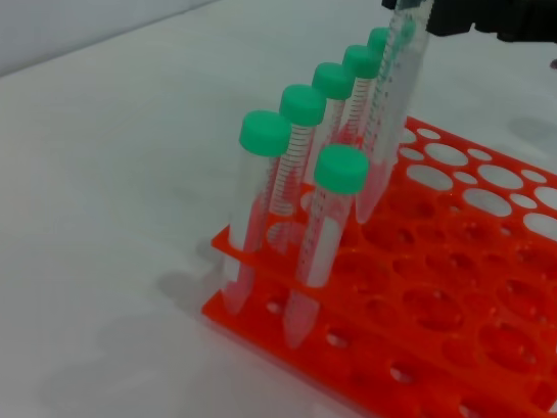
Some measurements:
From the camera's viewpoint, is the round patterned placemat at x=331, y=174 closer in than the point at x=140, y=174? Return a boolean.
I don't see any round patterned placemat in this image.
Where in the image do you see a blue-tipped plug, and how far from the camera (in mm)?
I can't answer that: there isn't a blue-tipped plug in the photo.
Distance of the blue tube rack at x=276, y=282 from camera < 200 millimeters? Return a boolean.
There isn't a blue tube rack in this view.
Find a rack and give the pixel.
x=475, y=309
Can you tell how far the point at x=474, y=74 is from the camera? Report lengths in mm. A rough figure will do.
Along the camera's viewing axis, the point at x=474, y=74 is 662 millimeters out.
